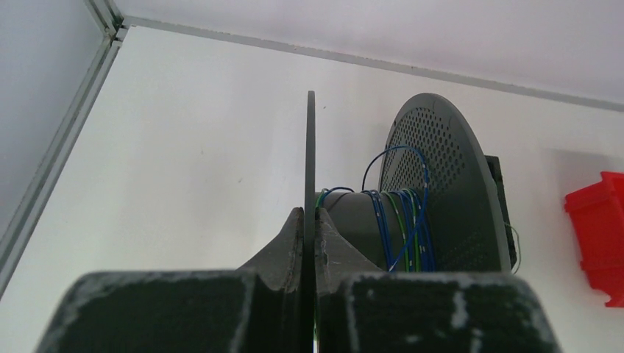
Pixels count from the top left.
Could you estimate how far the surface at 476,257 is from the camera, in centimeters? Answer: Around 12.0 cm.
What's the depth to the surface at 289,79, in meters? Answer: Around 0.539 m.
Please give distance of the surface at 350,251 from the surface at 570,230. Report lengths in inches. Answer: That's roughly 22.3 in.
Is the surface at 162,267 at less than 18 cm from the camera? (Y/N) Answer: N
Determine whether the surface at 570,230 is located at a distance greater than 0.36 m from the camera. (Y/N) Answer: Y
